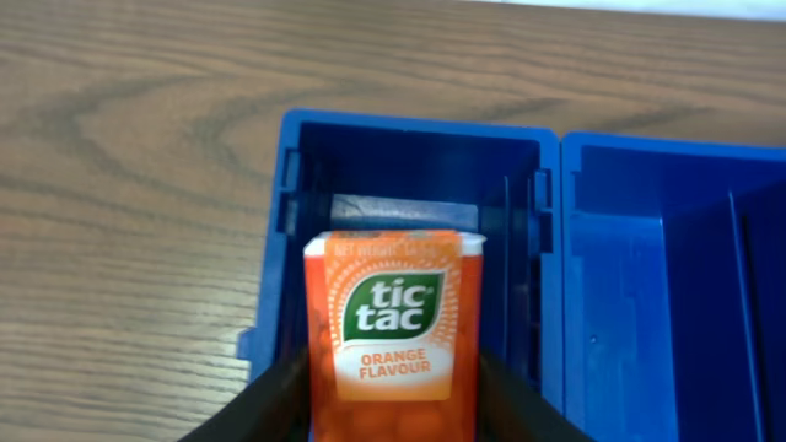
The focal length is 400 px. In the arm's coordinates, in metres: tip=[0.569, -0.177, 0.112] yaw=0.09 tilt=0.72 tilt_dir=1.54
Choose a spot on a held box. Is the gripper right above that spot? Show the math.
Held box: pixel (393, 312)
Going straight down, the gripper lands at: (385, 369)
Error right in the picture ≈ 0.000 m
Error up in the picture ≈ 0.013 m
Picture right, in the arm's axes = (cos(yaw), sin(yaw)) = (cos(0.09), sin(0.09)) = (0.996, 0.090)
Picture up, in the arm's axes = (-sin(yaw), cos(yaw)) = (-0.090, 0.996)
Move = error right × picture right + error up × picture up = 0.000 × (0.996, 0.090) + 0.013 × (-0.090, 0.996) = (-0.001, 0.013) m
Target = tip + move = (0.569, -0.177) + (-0.001, 0.013) = (0.568, -0.164) m
Distance to move = √((-0.001)² + 0.013²) = 0.013 m
Lined up (within 0.02 m)? 0.013 < 0.02, so yes
